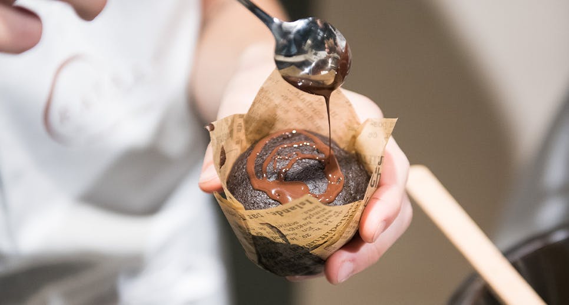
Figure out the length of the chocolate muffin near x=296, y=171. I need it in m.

0.070m

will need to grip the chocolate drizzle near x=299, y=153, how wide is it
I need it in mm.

49mm

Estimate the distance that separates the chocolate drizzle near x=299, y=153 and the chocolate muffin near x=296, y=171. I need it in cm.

1.2cm

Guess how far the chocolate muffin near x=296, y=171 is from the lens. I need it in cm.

40.8cm

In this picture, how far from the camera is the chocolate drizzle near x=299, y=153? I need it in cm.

41.6cm

